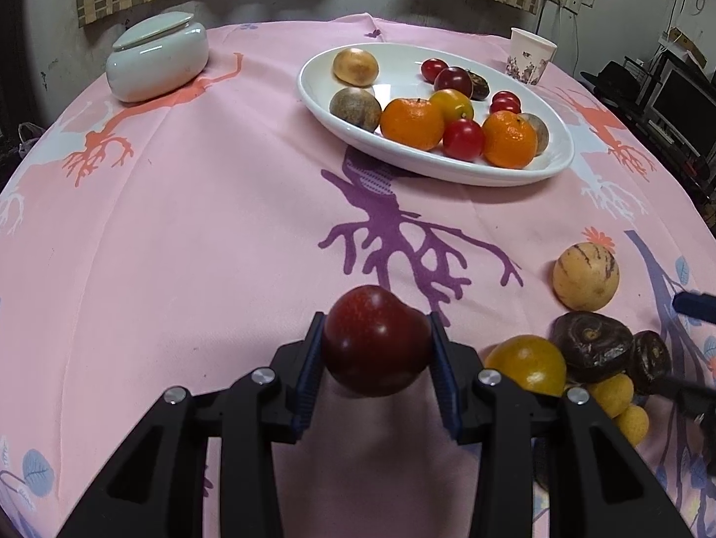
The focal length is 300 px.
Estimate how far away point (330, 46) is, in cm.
34.1
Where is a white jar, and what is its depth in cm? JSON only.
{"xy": [162, 51], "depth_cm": 21.5}
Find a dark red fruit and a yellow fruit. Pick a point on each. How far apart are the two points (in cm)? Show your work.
Dark red fruit: pixel (376, 346), depth ≈ 9.0 cm
Yellow fruit: pixel (533, 361), depth ≈ 10.1 cm
Difference in the image plane ≈ 6.4 cm
Depth difference = 10.1 − 9.0 = 1.1 cm
Straight-line distance = √(difference in the image plane² + depth difference²) = √(6.4² + 1.1²) = 6.5 cm
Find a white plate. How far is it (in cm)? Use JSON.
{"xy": [398, 60], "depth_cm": 30.7}
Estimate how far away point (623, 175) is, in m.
0.26
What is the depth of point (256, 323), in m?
0.13
